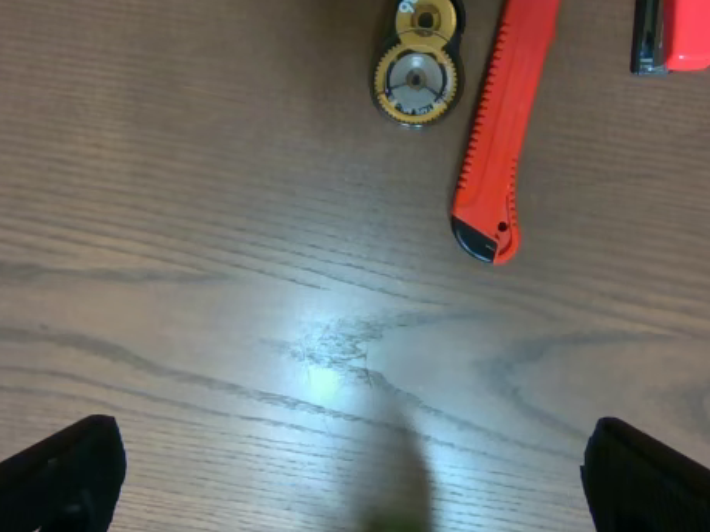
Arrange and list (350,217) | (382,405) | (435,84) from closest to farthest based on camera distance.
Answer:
(435,84)
(350,217)
(382,405)

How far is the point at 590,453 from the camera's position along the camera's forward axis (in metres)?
0.094

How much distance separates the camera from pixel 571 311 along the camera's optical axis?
11.02 inches

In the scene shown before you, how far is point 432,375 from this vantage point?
0.958 ft

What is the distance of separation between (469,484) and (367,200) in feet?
0.601

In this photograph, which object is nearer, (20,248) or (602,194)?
(602,194)

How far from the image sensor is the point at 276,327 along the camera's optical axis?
0.291 metres

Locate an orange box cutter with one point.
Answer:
[508, 119]

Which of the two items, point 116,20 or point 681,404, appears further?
point 681,404

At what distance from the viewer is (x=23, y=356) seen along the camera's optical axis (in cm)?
30.3

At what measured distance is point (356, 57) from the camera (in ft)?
0.847

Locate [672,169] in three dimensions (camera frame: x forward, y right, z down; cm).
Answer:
(26.2, 16.5, -5.0)

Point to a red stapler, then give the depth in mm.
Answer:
(679, 23), 212 mm

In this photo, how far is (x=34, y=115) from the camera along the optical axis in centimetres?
27.2

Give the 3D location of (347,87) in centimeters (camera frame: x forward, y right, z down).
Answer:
(26.1, -0.4, -9.3)

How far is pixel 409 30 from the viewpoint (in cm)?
24.3

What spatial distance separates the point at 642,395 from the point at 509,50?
205mm

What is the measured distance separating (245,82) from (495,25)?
0.430 feet

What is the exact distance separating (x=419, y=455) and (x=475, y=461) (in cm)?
3.4
